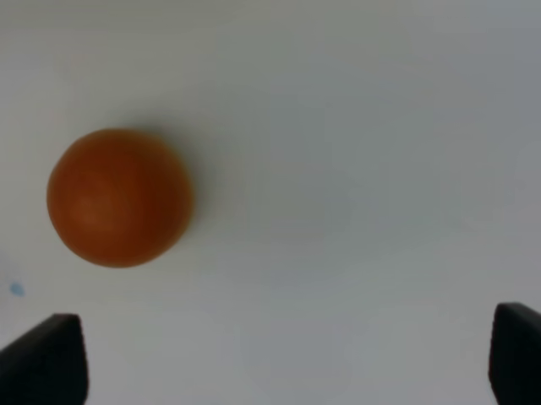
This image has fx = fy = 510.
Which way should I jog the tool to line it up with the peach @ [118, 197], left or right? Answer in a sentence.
Measured against the claw, the peach @ [118, 197] lies left.
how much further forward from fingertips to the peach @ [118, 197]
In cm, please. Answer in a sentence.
The forward offset of the peach @ [118, 197] from the gripper's fingertips along the approach axis is 11.1 centimeters.
